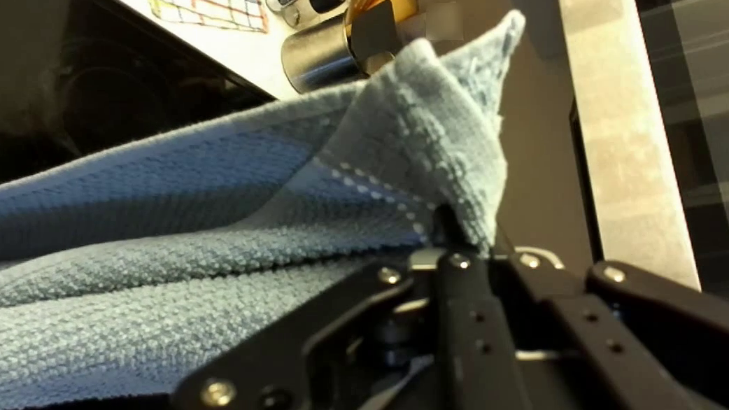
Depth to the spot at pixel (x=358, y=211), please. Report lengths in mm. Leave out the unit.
155
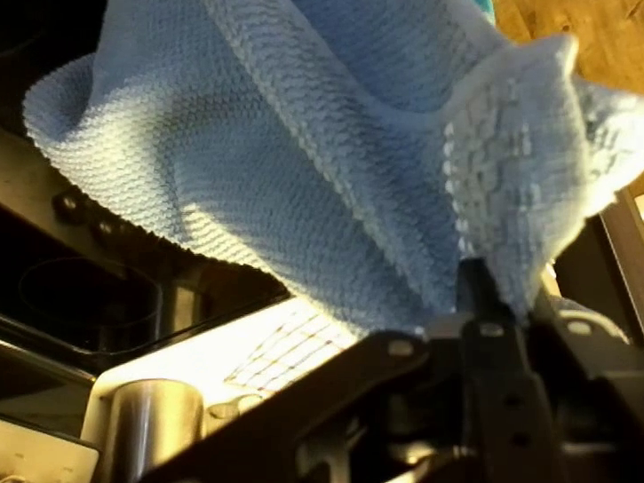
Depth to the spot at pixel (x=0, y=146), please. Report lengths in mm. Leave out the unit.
788
